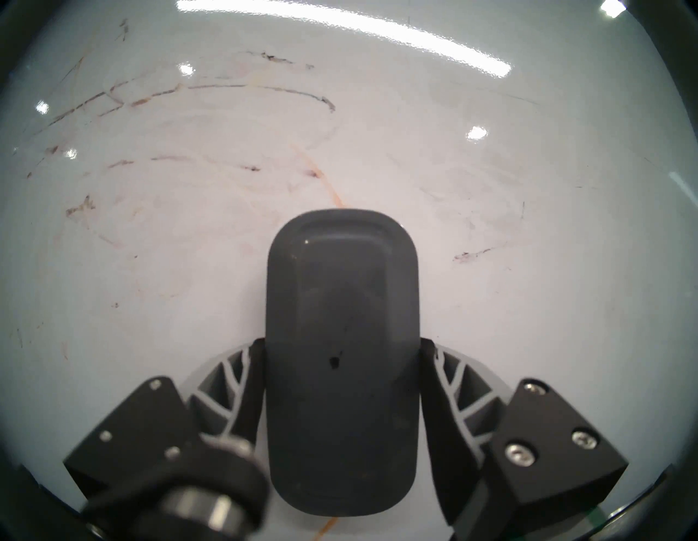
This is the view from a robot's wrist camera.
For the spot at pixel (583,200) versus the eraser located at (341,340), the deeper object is the spot at pixel (583,200).
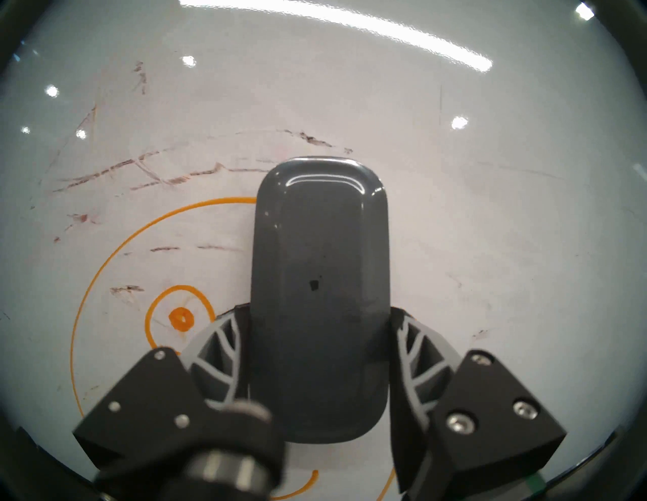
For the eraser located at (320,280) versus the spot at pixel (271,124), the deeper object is the spot at pixel (271,124).
